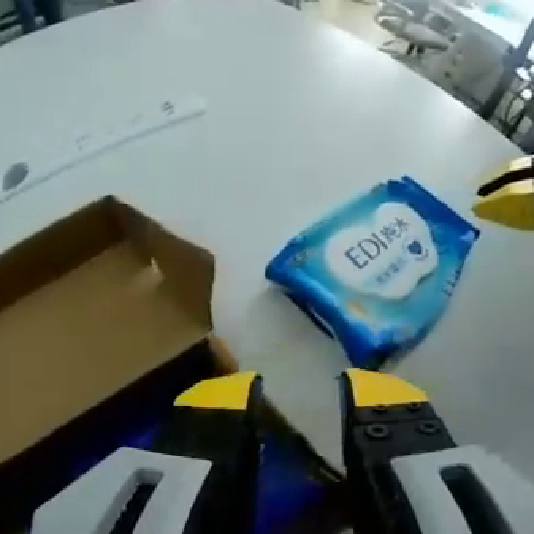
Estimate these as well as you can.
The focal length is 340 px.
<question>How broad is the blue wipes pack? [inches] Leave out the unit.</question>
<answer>4.7</answer>
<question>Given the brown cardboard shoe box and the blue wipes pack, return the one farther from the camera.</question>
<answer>blue wipes pack</answer>
